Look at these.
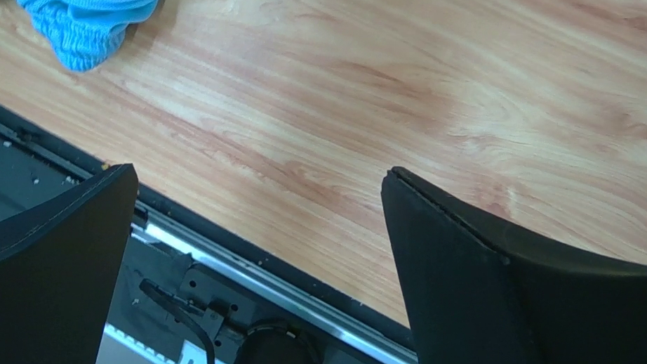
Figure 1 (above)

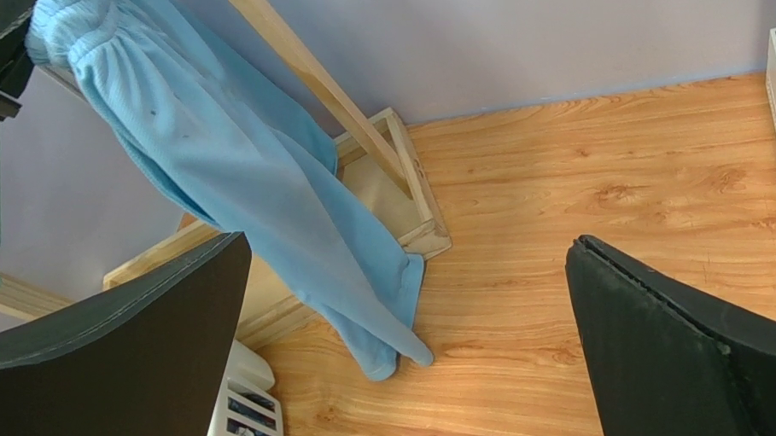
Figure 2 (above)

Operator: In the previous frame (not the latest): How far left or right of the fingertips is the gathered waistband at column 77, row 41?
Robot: Left 12.9 cm
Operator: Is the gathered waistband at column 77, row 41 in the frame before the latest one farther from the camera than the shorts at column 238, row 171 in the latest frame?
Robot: No
